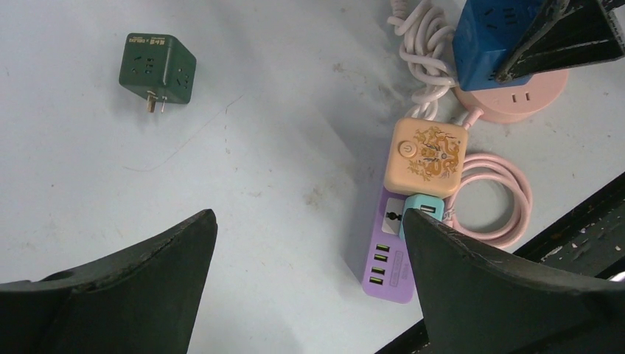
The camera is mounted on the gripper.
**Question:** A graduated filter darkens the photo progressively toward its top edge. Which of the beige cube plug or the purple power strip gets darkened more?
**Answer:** The beige cube plug

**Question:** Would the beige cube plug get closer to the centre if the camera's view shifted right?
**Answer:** Yes

